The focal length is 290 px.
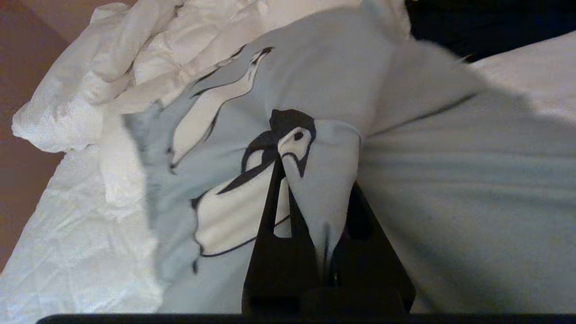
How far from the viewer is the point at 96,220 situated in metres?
0.996

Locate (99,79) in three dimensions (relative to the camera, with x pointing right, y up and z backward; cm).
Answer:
(-69.6, 30.9, -107.5)

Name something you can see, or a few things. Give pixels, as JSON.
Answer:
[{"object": "penguin pillow", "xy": [252, 180]}]

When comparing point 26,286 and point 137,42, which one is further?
point 137,42

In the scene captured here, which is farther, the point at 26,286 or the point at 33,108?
the point at 33,108

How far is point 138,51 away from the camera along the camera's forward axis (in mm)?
1179

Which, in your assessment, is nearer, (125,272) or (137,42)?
(125,272)

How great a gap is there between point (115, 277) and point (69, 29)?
2067mm

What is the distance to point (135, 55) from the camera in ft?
3.819

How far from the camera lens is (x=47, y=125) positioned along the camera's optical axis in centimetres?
109.6

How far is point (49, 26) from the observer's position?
80.89 inches

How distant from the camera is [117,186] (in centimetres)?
93.5

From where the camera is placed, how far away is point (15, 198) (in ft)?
5.676

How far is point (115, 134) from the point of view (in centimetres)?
93.8

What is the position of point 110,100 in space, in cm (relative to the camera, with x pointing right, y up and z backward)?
(-66.8, 23.9, -109.8)

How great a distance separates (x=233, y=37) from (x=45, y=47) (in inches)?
79.50

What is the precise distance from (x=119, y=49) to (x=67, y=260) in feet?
2.539

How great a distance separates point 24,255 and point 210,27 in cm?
105.8
